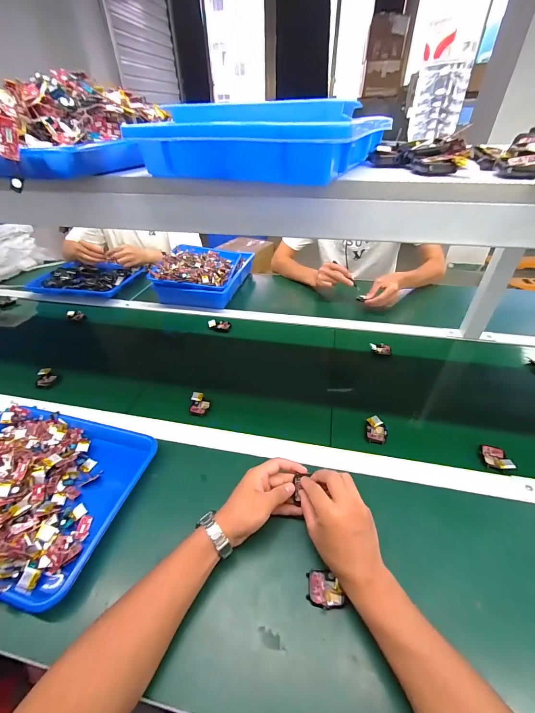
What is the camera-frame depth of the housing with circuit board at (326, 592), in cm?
37.3
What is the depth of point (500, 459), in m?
0.50
